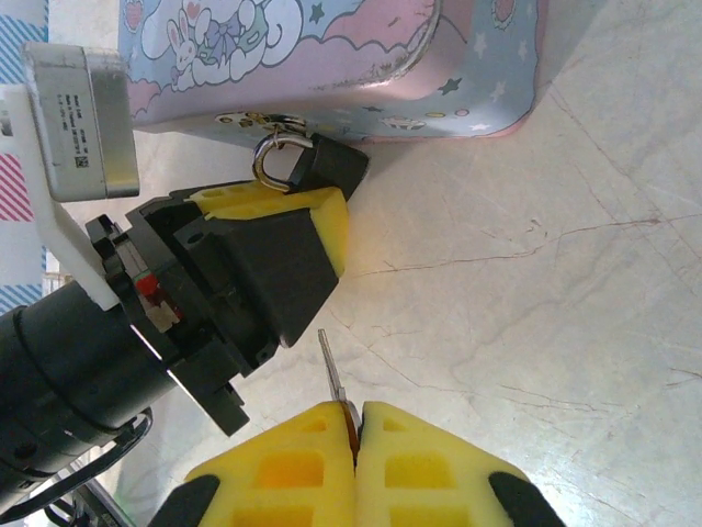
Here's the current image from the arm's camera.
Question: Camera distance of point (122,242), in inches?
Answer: around 6.5 in

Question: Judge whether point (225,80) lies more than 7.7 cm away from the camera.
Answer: yep

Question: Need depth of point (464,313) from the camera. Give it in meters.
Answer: around 0.171 m

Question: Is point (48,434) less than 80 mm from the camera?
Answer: nope

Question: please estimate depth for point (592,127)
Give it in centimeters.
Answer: around 14.0 cm

